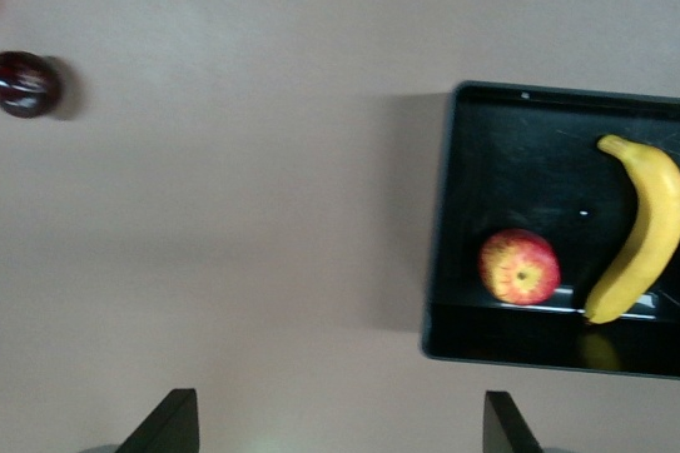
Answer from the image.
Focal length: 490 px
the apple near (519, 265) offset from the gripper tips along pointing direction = 11 in
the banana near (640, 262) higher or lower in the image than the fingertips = higher
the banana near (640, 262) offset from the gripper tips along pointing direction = 12 in
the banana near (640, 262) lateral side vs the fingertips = right
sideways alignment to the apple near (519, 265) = right: 6 in
